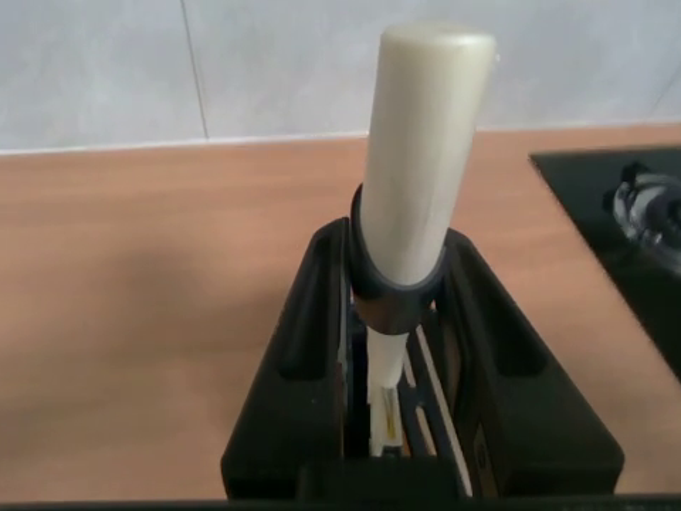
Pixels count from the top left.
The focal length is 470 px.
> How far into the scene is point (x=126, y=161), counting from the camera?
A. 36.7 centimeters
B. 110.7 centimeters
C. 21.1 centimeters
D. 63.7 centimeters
D
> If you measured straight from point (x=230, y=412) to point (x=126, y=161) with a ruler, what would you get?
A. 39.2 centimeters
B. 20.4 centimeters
A
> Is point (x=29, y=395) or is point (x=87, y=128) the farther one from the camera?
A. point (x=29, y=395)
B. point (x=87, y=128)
B
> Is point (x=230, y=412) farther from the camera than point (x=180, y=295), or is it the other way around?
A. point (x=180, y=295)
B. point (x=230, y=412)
A
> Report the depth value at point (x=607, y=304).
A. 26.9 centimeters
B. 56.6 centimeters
B
